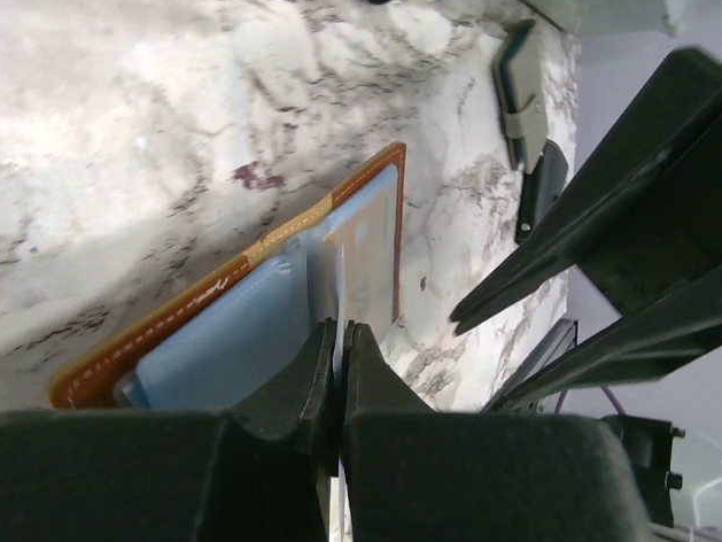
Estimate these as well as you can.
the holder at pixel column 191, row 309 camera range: 4.5 inches
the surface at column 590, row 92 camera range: 24.6 inches
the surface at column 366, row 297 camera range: 7.7 inches
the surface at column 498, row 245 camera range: 15.7 inches
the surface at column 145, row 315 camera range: 5.4 inches
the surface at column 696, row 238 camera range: 6.6 inches
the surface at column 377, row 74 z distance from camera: 8.9 inches
